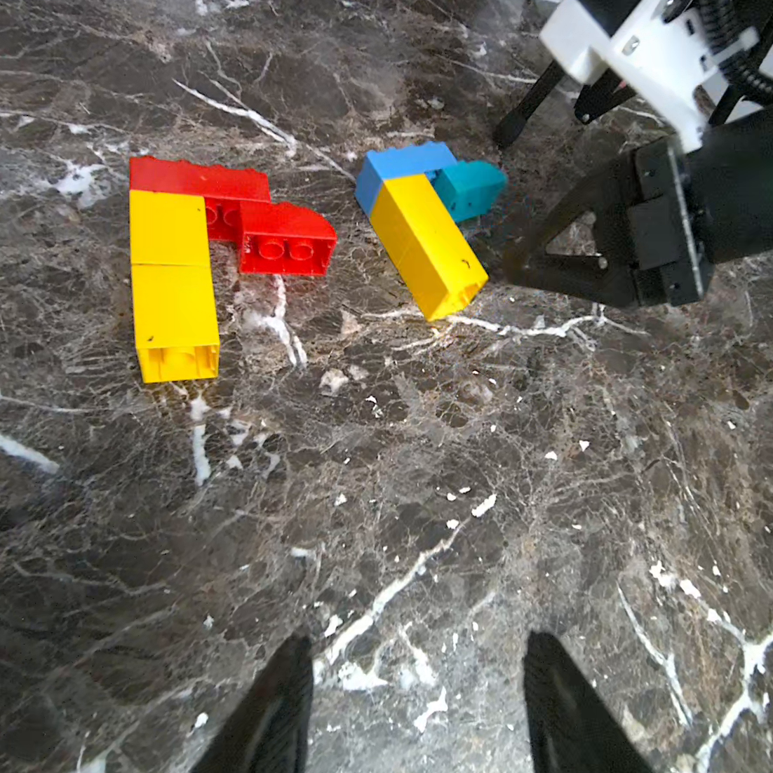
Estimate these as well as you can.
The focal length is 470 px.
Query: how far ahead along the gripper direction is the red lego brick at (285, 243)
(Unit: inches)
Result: 8 in
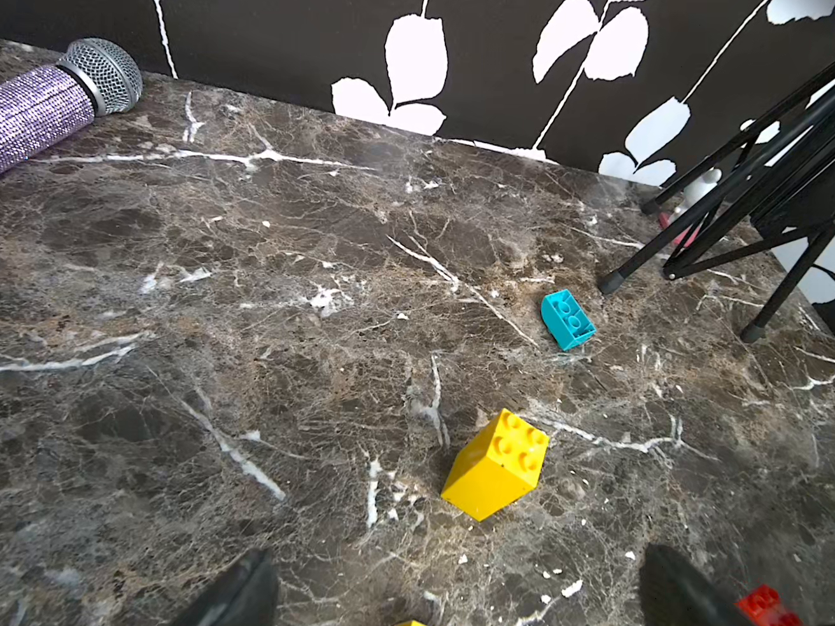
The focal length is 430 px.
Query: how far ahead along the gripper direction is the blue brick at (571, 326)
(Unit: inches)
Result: 11 in
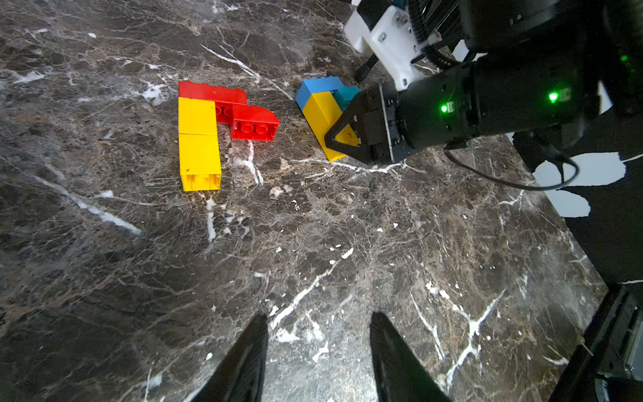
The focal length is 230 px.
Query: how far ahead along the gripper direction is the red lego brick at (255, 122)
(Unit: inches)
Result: 7 in
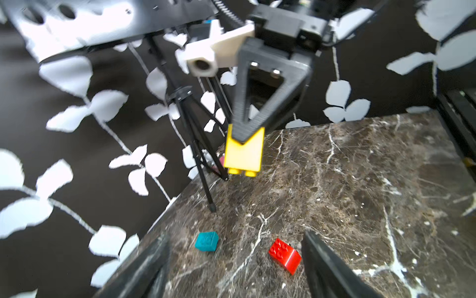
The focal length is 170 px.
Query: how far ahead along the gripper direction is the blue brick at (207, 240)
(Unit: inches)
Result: 8 in
